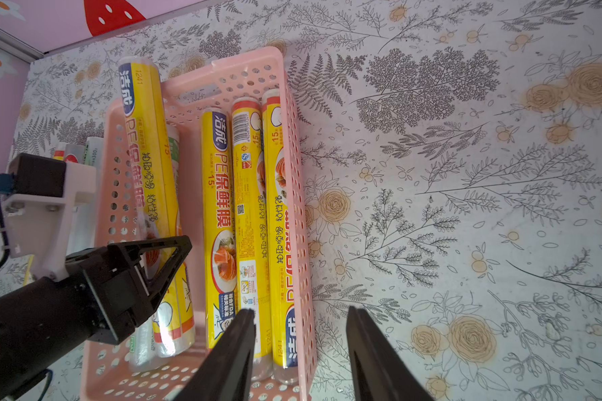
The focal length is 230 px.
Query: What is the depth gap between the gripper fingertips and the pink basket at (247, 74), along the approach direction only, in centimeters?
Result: 23 cm
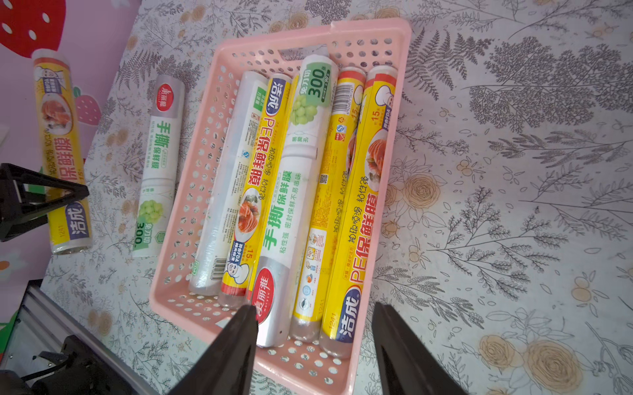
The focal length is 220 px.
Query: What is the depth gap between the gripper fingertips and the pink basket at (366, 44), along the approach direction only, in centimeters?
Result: 23 cm
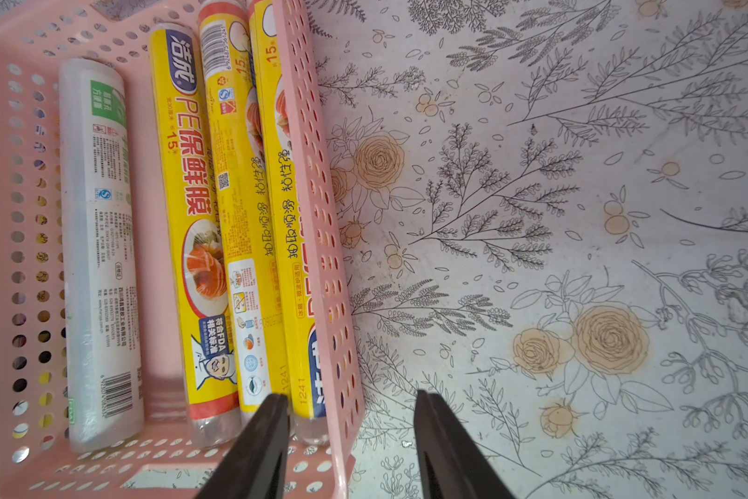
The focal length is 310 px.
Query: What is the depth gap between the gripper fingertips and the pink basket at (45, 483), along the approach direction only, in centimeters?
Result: 6 cm
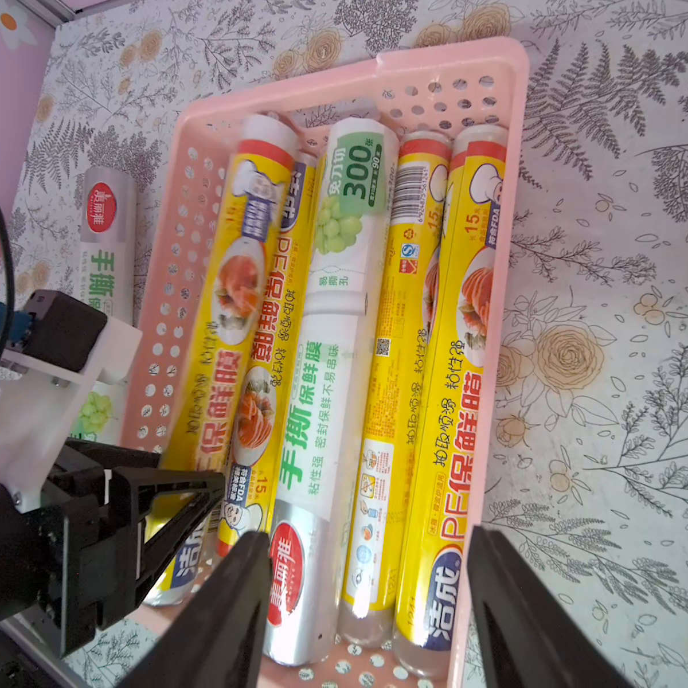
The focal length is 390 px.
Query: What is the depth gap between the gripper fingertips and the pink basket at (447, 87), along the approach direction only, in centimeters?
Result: 20 cm
